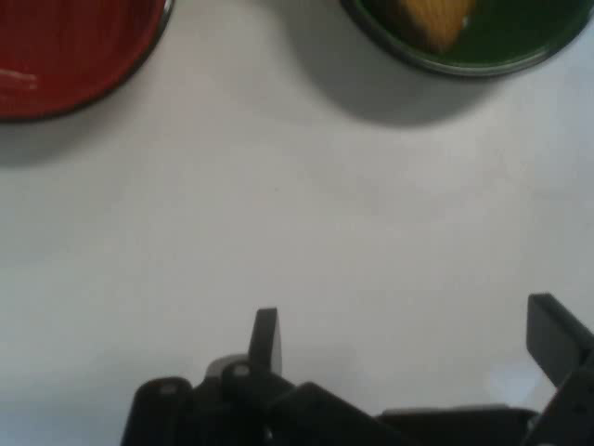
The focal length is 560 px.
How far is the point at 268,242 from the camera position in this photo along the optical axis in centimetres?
33.3

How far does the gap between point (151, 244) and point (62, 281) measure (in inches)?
2.08

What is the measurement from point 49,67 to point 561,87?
304 mm

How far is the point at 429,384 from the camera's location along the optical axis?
1.127 feet

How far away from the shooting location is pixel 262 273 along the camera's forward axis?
33.2 centimetres

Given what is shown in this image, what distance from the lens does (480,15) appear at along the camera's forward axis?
341 mm

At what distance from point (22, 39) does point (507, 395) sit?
0.352 m

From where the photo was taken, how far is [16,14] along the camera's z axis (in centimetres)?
31.3

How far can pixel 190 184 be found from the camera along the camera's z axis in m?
0.328

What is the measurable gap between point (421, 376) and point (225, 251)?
142 mm

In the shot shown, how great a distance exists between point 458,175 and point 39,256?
250 millimetres

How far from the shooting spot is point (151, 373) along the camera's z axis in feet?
1.068

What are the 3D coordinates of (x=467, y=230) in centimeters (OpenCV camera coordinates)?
(10.4, 0.5, 34.6)

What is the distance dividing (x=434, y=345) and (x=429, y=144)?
0.402 ft

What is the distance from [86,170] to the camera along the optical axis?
32.2 centimetres

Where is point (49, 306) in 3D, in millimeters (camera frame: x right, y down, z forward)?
(-140, 47, 320)

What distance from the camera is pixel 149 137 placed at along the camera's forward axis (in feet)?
1.067

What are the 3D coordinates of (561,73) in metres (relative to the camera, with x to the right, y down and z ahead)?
(0.163, -0.092, 0.352)
